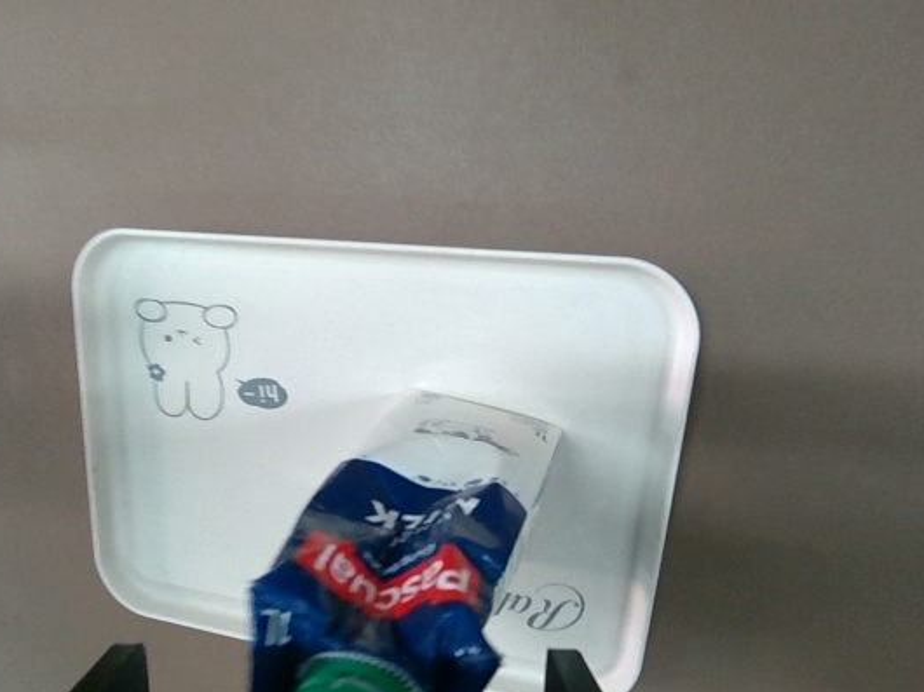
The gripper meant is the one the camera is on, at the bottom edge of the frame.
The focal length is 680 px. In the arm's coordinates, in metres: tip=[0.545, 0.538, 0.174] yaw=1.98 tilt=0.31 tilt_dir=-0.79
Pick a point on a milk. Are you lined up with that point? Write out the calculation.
Milk: at (403, 577)
Spot straight below the gripper: (353, 666)
Error right in the picture ≈ 0.010 m
Error up in the picture ≈ 0.022 m
Picture right, in the arm's axes = (cos(yaw), sin(yaw)) = (cos(1.98), sin(1.98)) = (-0.398, 0.917)
Picture up, in the arm's axes = (-sin(yaw), cos(yaw)) = (-0.917, -0.398)
Move = error right × picture right + error up × picture up = 0.010 × (-0.398, 0.917) + 0.022 × (-0.917, -0.398) = (-0.024, 0.000) m
New position = tip + move = (0.545, 0.538) + (-0.024, 0.000) = (0.521, 0.538) m
Length of the move = √((-0.024)² + 0.000²) = 0.024 m
Lined up (within 0.02 m)? 0.024 ≥ 0.02, so no
